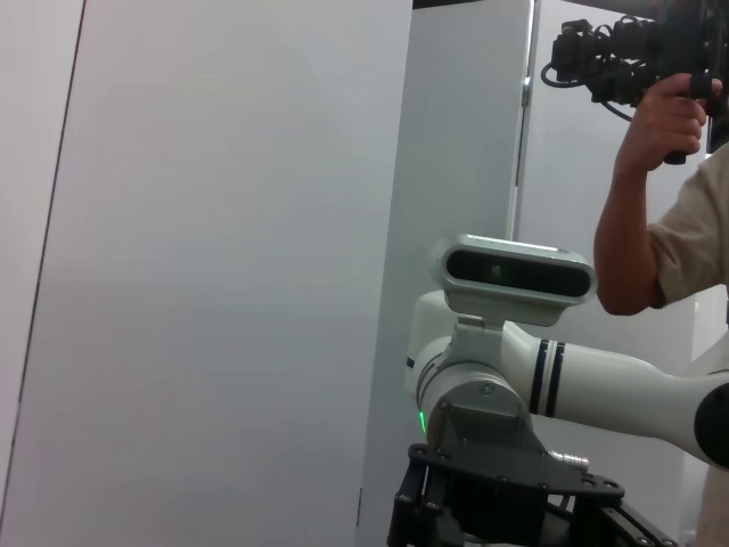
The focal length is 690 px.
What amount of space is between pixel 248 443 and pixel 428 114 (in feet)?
2.542

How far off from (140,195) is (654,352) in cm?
93.8

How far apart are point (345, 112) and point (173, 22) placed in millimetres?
219

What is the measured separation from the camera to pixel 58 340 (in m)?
0.801

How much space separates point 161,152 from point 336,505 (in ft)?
1.509

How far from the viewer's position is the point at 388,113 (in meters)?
0.830

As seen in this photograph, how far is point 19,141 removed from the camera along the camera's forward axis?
712 mm

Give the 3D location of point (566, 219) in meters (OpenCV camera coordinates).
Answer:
(0.382, -0.105, 1.270)

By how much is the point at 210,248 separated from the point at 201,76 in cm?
19.9

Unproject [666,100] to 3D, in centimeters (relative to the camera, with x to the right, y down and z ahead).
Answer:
(32.2, -18.3, 72.8)

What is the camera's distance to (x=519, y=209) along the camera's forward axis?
1.274 m

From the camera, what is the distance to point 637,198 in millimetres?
803

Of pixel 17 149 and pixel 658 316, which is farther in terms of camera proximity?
pixel 658 316

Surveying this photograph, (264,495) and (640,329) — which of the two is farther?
(640,329)

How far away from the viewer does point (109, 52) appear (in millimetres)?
791

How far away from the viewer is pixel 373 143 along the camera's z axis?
0.832m

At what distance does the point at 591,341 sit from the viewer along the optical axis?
125.4 centimetres

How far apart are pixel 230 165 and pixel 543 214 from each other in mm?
669

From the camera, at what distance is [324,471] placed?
0.820 m

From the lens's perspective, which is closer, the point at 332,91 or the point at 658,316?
the point at 332,91

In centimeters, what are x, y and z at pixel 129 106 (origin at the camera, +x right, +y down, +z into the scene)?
(-26.0, -19.5, 79.8)
